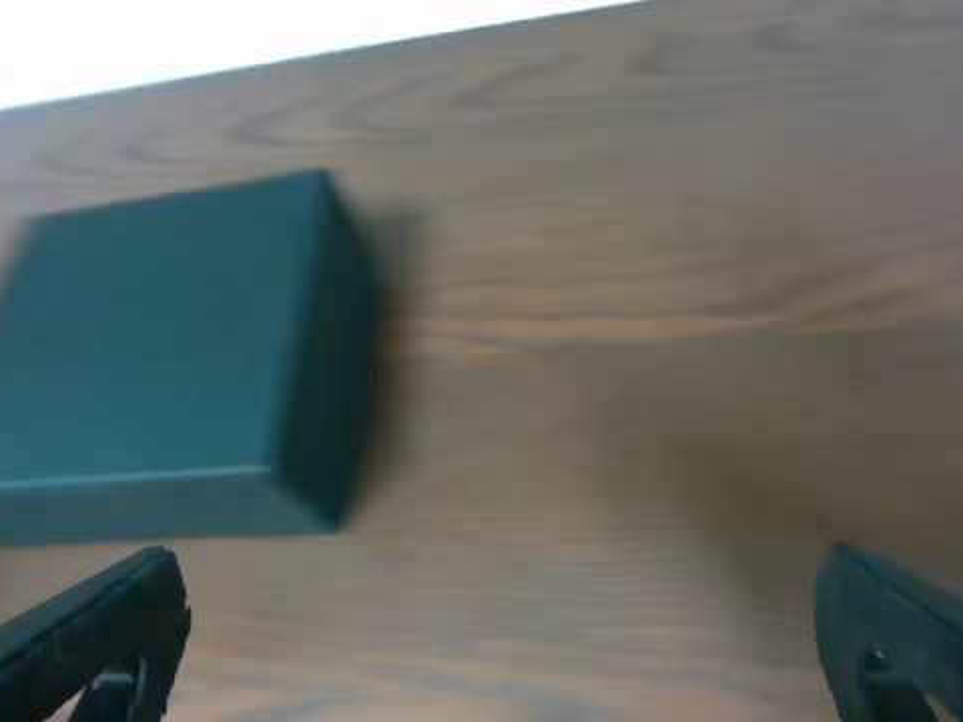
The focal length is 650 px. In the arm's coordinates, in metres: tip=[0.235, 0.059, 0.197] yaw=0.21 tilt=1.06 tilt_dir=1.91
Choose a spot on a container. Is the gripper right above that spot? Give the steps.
Container: at (155, 362)
Going straight down, the gripper lands: below the image
Gap right in the image ~ -0.191 m
Gap up in the image ~ 0.148 m
Image right, in the arm's axes = (cos(yaw), sin(yaw)) = (cos(0.21), sin(0.21)) = (0.978, 0.208)
Image up, in the arm's axes = (-sin(yaw), cos(yaw)) = (-0.208, 0.978)
Move = gap right * image right + gap up * image up = -0.191 * (0.978, 0.208) + 0.148 * (-0.208, 0.978) = (-0.218, 0.105) m
Goal = tip + move = (0.235, 0.059) + (-0.218, 0.105) = (0.017, 0.164) m
Length of the move = sqrt((-0.218)**2 + 0.105**2) = 0.242 m
Lined up (within 0.02 m)? 0.242 >= 0.02, so no
